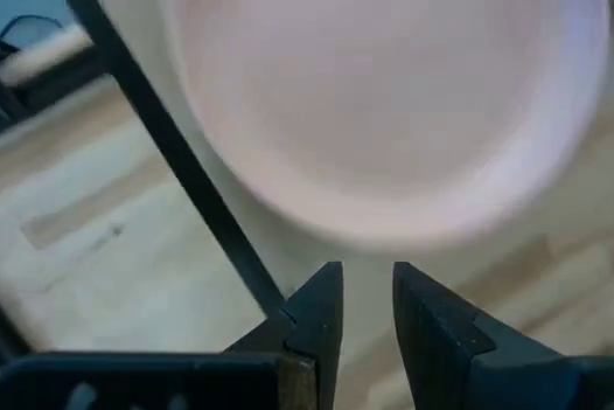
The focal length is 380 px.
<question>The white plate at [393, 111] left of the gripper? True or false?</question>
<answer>false</answer>
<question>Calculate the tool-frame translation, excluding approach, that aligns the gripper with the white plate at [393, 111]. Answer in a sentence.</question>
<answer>Move the gripper 1.8 cm to the right and 3.8 cm up.</answer>
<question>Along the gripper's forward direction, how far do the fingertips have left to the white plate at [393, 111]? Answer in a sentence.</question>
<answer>Along where the gripper points, the separation between its tips and the white plate at [393, 111] is 10.2 cm.</answer>
